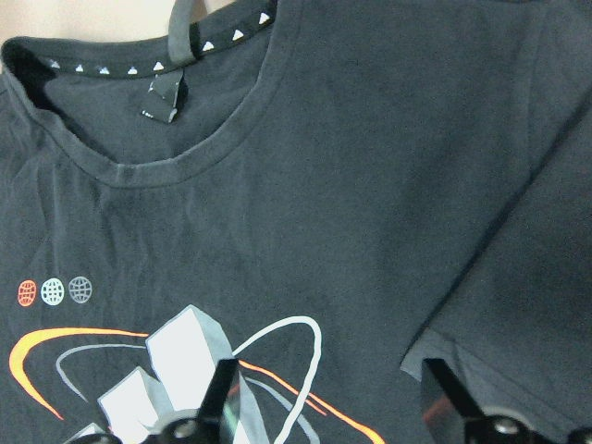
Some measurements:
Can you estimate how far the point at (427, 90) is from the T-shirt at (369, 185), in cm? 6.1cm.
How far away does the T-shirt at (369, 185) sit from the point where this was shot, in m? 0.236m.
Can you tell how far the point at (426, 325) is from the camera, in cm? 22.0cm.
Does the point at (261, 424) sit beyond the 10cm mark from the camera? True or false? True.
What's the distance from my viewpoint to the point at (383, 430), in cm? 22.3cm.
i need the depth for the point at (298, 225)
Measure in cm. 24.6cm.
